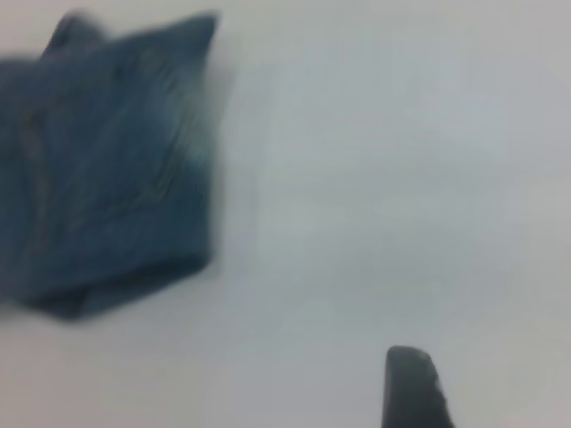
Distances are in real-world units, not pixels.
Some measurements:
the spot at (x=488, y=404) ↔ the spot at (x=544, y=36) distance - 28 cm.
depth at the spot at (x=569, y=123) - 46 cm.
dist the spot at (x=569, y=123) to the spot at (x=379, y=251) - 17 cm.
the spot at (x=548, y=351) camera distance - 40 cm.
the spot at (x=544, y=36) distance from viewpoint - 50 cm.
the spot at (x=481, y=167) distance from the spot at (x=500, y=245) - 6 cm.
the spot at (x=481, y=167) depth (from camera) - 46 cm.
